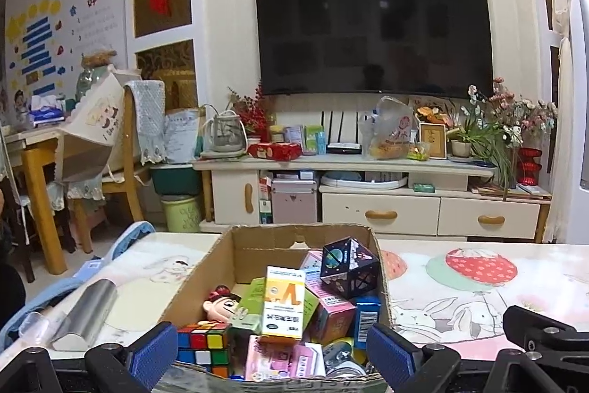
The side of the image the silvery roll must move toward to reach the cardboard box at (218, 269) is the right.
The side of the image the dark polyhedron puzzle must move toward to reach the cardboard box at (218, 269) is the left.
